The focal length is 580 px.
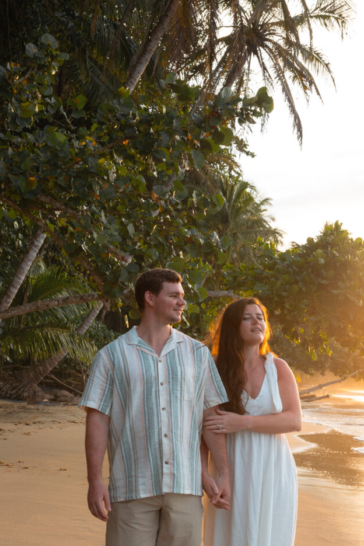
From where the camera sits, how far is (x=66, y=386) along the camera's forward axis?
18.2 meters

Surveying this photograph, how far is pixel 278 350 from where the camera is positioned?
30.0 meters

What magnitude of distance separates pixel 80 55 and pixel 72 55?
23.8 inches

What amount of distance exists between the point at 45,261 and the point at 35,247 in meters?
6.72

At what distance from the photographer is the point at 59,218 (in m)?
4.43

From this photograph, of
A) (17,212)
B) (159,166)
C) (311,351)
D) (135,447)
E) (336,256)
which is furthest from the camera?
(311,351)

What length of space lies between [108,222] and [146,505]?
7.76 ft

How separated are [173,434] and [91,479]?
1.28 feet

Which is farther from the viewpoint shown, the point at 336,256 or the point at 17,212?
the point at 336,256

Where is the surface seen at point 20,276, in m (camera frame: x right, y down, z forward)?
(-2.10, 0.05, 7.59)

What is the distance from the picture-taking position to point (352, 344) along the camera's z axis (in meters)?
7.99

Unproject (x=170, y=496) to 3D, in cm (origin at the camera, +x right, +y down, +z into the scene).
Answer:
(-5, 94, 247)

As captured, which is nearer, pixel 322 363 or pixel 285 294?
pixel 285 294

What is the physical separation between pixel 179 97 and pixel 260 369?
1791mm

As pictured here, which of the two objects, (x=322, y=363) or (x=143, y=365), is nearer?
(x=143, y=365)

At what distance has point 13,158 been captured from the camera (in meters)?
3.90

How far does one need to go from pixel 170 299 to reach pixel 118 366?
0.38 m

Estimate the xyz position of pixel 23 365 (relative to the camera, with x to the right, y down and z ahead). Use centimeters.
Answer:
(-480, 278, 1763)

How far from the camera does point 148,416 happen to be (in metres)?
2.51

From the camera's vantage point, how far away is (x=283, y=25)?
1133 centimetres

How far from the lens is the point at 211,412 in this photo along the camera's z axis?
272 centimetres

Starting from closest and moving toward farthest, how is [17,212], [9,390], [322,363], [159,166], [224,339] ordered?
[224,339], [159,166], [17,212], [9,390], [322,363]

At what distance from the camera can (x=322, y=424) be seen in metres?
20.3
